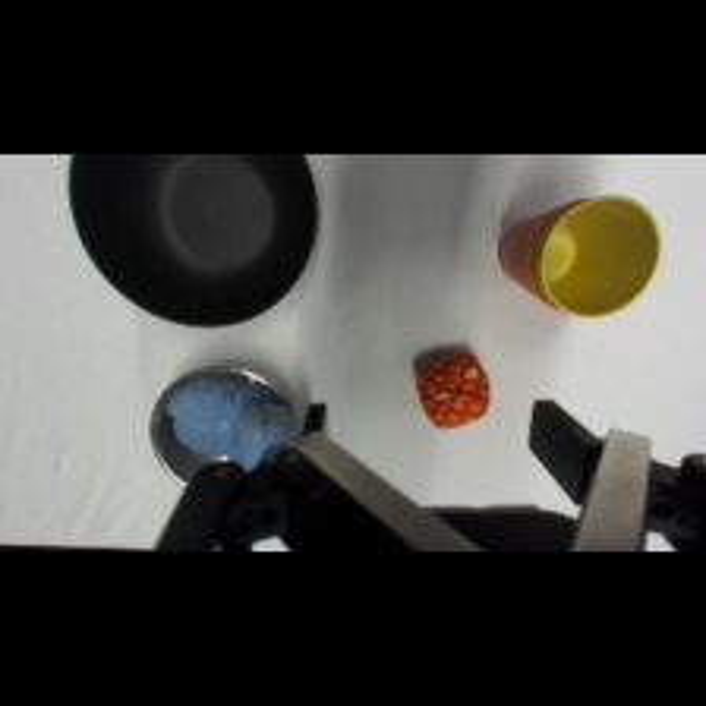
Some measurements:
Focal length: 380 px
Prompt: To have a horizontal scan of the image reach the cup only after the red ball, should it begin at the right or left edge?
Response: left

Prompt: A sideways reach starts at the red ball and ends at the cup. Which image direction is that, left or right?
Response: right

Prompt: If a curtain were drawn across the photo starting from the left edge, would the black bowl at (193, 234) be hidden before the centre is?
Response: yes

